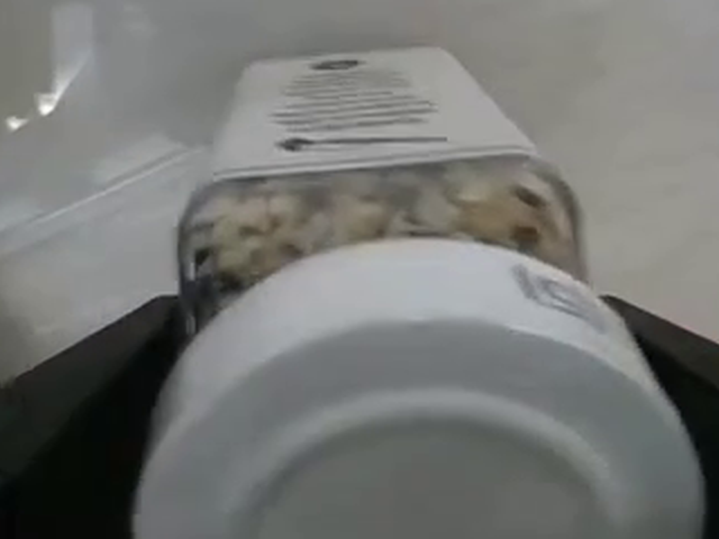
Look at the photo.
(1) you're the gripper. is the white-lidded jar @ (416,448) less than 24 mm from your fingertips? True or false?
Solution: false
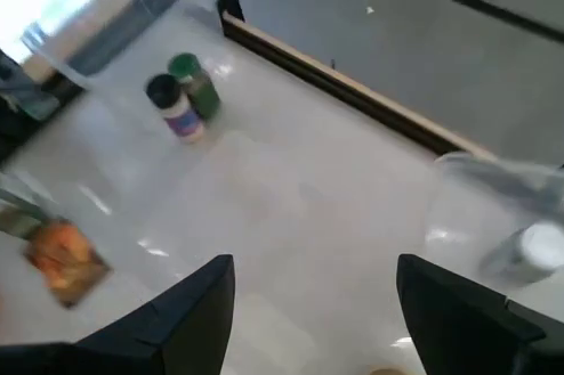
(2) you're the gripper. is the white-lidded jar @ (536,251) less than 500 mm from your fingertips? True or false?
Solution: true
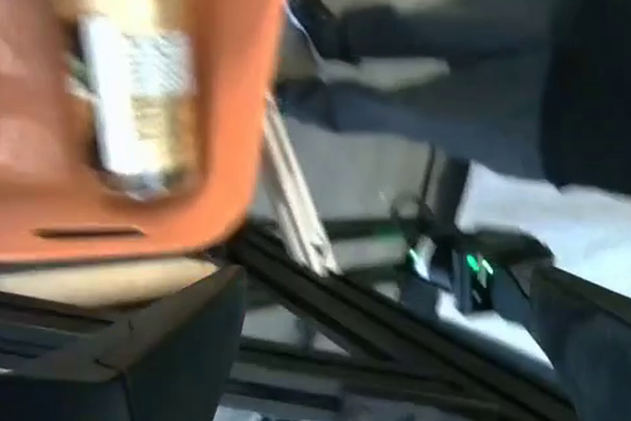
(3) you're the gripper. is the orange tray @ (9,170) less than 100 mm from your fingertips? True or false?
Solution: false
